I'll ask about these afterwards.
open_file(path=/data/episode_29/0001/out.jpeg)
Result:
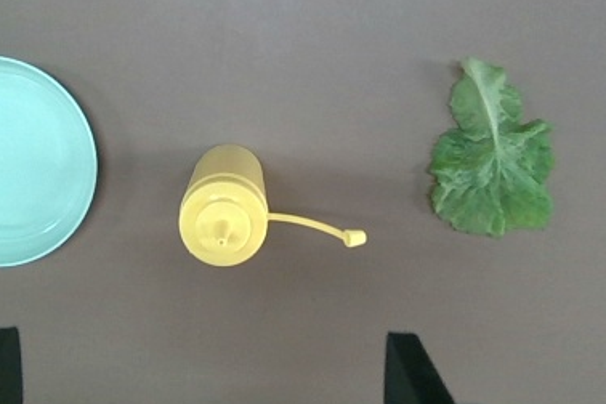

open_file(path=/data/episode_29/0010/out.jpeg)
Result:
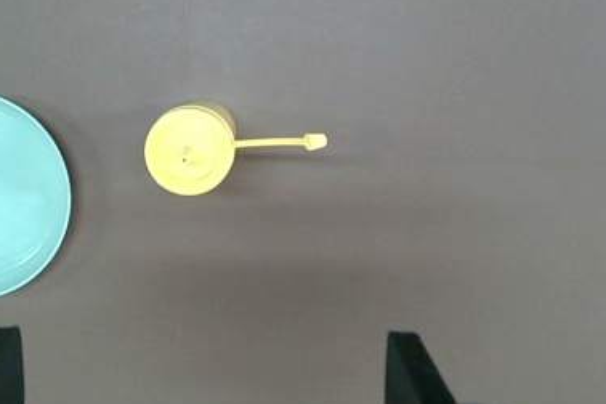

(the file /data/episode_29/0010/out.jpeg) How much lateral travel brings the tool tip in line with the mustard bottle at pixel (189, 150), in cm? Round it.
Left: 3 cm
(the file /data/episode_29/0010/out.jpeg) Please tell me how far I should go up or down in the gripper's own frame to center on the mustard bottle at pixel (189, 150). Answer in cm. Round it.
Up: 1 cm
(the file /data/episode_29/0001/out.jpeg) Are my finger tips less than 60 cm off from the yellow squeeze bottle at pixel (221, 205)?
Yes
